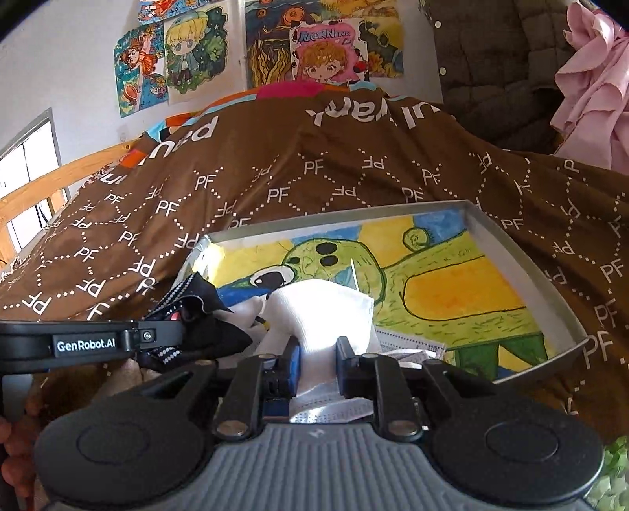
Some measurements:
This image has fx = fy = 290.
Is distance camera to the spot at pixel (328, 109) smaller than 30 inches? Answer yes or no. yes
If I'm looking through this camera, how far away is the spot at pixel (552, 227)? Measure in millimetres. approx. 266 millimetres
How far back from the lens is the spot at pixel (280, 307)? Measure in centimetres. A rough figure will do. approx. 15 centimetres
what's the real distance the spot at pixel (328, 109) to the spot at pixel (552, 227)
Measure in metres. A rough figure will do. approx. 0.43 metres
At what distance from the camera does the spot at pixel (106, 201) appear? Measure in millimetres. approx. 410 millimetres
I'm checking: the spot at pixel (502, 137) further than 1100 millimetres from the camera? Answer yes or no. no
